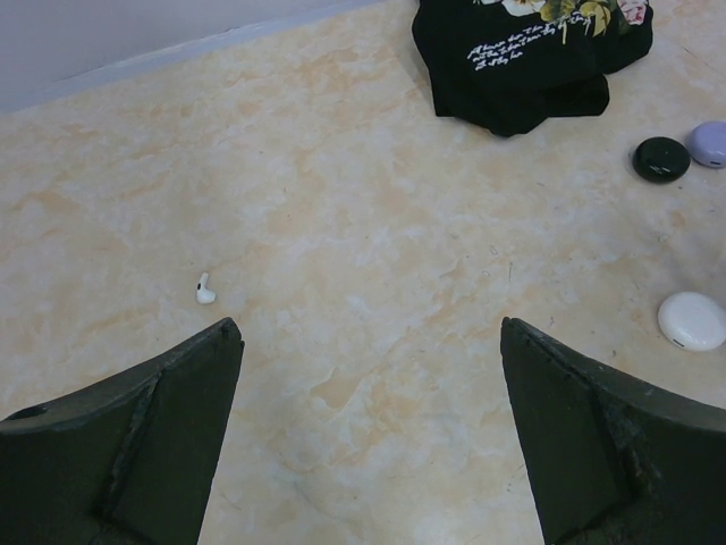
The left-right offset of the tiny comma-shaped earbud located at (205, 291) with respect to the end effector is 0.15 m to the left.
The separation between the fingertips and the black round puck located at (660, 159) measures 0.41 m.
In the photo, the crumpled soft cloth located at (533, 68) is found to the right of the gripper.
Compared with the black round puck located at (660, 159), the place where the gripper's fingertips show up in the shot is lower.
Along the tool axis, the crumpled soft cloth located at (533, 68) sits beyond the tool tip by 0.34 m.
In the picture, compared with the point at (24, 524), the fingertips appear higher.
